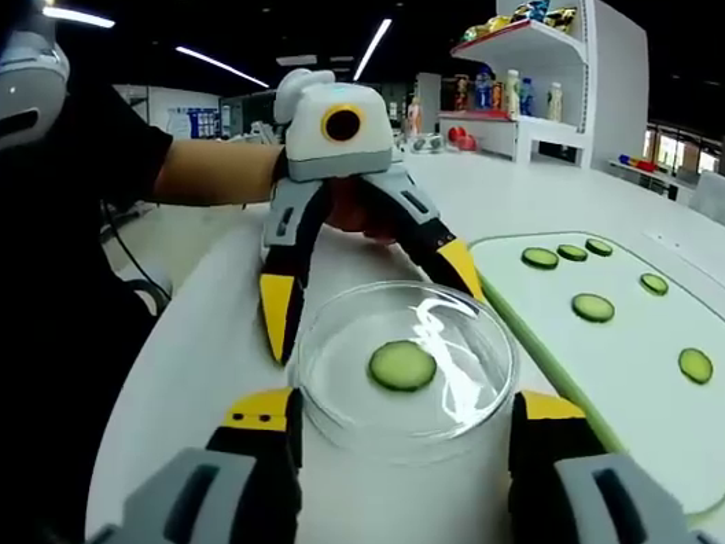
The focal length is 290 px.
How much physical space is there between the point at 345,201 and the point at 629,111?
3.34m

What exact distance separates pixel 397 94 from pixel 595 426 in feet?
23.10

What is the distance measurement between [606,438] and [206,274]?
30.6cm

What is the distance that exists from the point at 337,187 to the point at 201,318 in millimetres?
144

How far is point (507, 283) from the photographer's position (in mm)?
190

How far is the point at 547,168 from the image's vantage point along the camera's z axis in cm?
75.3

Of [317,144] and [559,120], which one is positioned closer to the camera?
[317,144]

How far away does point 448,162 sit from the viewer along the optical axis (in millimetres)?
742

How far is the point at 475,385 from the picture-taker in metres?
0.12

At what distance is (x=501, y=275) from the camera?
202 millimetres

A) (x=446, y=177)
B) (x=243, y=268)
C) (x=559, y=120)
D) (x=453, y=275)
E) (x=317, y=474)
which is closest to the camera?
(x=317, y=474)

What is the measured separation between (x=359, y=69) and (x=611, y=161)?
5.68 meters

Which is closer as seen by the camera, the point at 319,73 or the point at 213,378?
the point at 213,378

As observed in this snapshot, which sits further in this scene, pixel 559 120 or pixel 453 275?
pixel 559 120

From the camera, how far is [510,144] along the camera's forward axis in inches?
32.30

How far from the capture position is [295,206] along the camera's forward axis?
19.4cm

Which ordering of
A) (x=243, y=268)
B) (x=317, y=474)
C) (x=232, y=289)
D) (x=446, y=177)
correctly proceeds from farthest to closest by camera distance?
(x=446, y=177) → (x=243, y=268) → (x=232, y=289) → (x=317, y=474)

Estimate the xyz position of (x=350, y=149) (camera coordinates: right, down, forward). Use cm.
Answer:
(-1.0, -8.4, 18.8)

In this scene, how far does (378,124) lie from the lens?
0.588 feet

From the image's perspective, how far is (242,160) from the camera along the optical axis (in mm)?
311

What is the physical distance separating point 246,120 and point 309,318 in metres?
7.45

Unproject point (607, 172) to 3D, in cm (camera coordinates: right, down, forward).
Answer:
(225.3, -91.5, 185.5)

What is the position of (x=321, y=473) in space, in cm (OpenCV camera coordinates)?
(-1.9, 8.0, 9.4)
